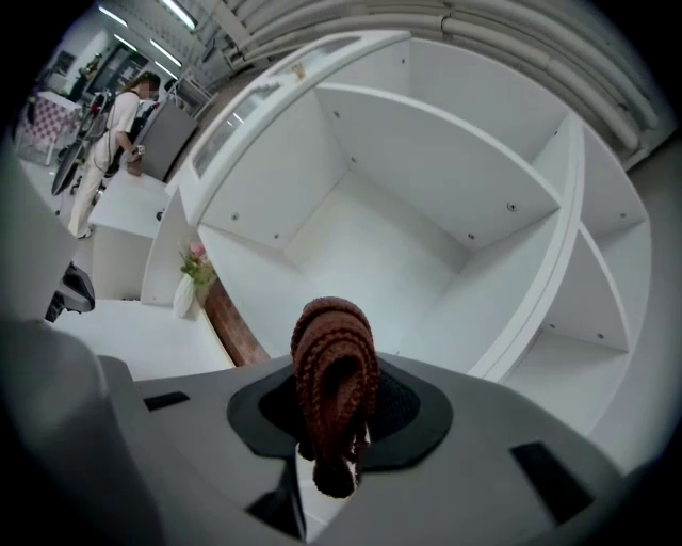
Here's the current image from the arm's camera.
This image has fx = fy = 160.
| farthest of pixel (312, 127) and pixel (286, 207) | pixel (286, 207) |
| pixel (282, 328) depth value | 18.5 centimeters |
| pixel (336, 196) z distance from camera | 40.3 centimeters |
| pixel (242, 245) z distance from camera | 27.6 centimeters |
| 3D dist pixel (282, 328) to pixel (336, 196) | 34.9 centimeters |
